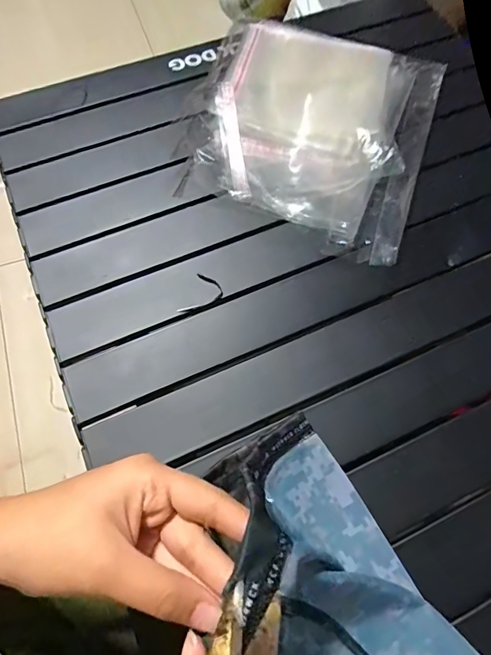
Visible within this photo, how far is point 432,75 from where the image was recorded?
0.49m

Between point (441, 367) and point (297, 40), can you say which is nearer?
point (441, 367)

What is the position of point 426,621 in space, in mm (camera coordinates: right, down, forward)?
(115, 187, 262)

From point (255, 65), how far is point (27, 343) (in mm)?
731

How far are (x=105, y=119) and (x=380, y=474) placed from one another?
18.33 inches

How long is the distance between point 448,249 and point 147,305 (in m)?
0.30

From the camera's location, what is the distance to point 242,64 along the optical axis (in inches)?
18.95

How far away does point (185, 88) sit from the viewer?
0.48 m

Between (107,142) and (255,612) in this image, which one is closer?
(255,612)

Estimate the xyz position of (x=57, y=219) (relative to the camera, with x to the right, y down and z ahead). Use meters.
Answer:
(-0.194, -0.111, 0.424)

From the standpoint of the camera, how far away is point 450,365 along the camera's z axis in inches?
14.12

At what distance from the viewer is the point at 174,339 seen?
36.7cm

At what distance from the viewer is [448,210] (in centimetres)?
42.7

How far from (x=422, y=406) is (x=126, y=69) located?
20.03 inches

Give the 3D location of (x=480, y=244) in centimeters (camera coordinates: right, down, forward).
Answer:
(23.8, -8.4, 41.7)

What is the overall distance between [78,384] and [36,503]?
169 mm

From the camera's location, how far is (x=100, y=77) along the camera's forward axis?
1.615 feet

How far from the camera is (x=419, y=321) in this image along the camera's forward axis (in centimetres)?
37.7

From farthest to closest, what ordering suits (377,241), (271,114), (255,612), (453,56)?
(453,56)
(271,114)
(377,241)
(255,612)

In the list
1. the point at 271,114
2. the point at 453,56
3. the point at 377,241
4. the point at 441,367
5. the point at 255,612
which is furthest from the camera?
the point at 453,56

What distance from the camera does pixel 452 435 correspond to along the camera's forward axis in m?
0.34

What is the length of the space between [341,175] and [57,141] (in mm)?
309

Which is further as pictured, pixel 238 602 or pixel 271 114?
pixel 271 114
